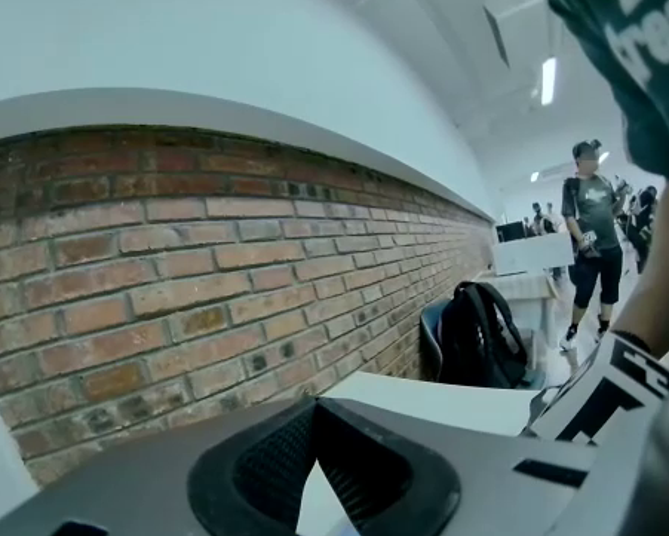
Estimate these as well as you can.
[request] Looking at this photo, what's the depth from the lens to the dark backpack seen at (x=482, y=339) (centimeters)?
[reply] about 82.5 centimeters
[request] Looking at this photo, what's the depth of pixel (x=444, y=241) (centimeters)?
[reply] about 158.7 centimeters
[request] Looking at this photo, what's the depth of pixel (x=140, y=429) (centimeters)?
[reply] about 25.2 centimeters
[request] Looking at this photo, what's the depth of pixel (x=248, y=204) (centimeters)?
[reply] about 52.9 centimeters
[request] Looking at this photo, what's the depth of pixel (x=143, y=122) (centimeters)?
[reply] about 33.0 centimeters
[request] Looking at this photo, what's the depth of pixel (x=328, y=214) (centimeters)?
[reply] about 73.4 centimeters
